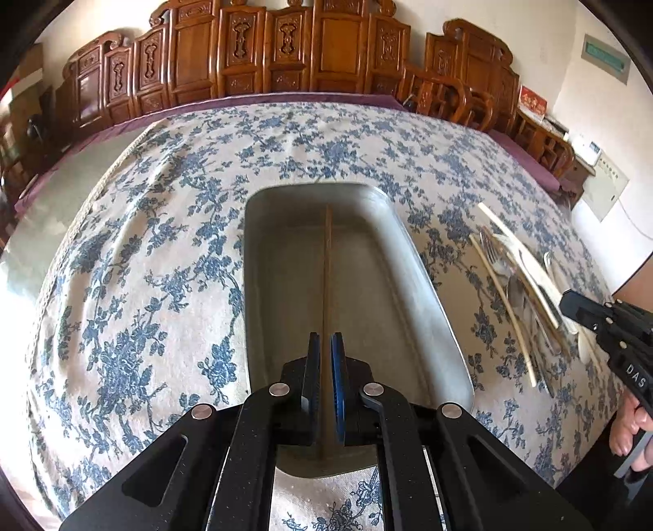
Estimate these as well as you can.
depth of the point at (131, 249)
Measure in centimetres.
Roughly 21.7 cm from the viewpoint.
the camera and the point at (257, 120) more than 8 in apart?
yes
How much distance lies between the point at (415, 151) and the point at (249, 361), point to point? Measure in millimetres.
Just about 433 mm.
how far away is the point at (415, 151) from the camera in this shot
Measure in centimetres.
39.3 cm, roughly.
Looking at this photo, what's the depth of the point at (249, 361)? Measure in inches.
Roughly 4.9 in from the viewpoint.
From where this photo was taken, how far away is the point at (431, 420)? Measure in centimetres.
That's 7.0 cm.
